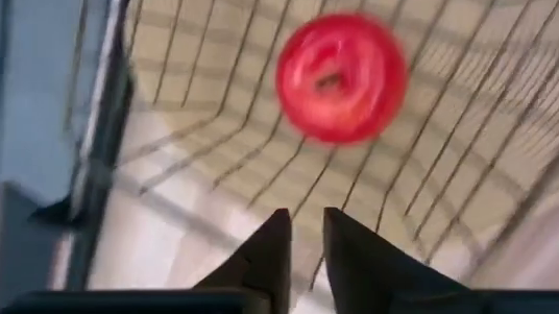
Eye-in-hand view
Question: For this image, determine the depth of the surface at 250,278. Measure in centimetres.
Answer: It's about 6.2 cm away.

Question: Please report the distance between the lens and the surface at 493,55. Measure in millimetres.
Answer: Somewhere near 221 mm.

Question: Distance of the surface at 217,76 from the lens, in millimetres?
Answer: Roughly 287 mm from the viewpoint.

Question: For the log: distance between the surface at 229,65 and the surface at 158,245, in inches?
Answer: Roughly 8.0 in.

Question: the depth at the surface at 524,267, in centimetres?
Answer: 24.2 cm or so.

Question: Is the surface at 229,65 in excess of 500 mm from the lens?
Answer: No.

